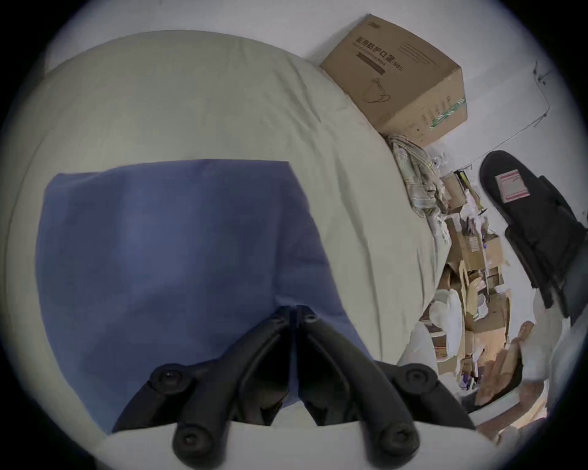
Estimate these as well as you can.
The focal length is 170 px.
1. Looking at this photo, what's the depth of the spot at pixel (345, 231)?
0.219 m
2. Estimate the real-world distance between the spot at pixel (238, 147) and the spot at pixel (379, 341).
0.303 m
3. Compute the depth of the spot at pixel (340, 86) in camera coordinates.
0.636 m
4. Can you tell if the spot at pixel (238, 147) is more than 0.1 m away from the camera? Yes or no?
Yes
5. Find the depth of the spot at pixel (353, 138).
0.368 m
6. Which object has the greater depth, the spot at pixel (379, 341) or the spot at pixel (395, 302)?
The spot at pixel (395, 302)
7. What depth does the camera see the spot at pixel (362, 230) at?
0.240 m
